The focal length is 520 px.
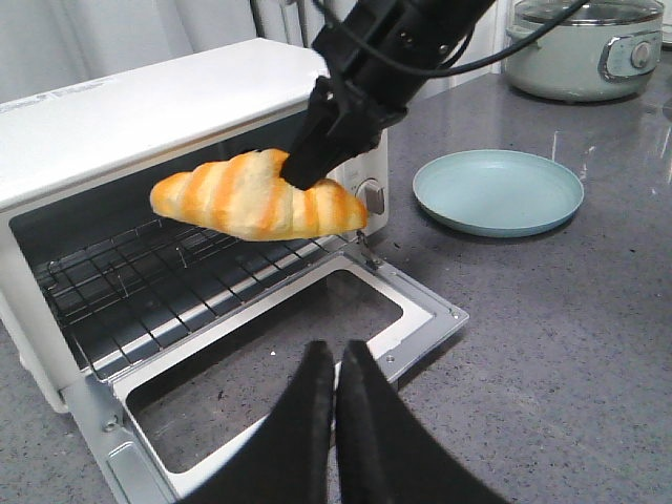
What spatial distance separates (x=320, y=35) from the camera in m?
0.332

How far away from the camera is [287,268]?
498 millimetres

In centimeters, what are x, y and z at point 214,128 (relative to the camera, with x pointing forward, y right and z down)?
(37.9, -8.9, -7.5)

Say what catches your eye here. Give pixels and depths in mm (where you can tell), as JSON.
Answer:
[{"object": "rack", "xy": [148, 285]}, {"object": "bread", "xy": [257, 195], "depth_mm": 366}, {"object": "pale green cooker", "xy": [583, 47], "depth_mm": 827}]

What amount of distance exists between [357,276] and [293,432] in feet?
1.376

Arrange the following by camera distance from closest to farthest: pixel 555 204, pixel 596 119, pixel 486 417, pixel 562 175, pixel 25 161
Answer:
1. pixel 25 161
2. pixel 486 417
3. pixel 555 204
4. pixel 562 175
5. pixel 596 119

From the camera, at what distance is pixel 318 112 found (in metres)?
0.340

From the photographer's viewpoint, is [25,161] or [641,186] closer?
[25,161]

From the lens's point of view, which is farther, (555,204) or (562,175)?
(562,175)

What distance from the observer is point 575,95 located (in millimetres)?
873

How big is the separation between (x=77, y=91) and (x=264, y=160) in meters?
0.218

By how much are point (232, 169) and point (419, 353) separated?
20.1 cm

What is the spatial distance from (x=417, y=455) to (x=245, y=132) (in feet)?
1.273

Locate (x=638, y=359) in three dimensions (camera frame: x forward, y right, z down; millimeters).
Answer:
(427, 247, 105)

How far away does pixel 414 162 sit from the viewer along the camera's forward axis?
2.468ft

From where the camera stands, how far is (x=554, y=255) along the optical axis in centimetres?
54.9

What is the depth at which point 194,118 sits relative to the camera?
394mm

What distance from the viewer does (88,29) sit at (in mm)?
585
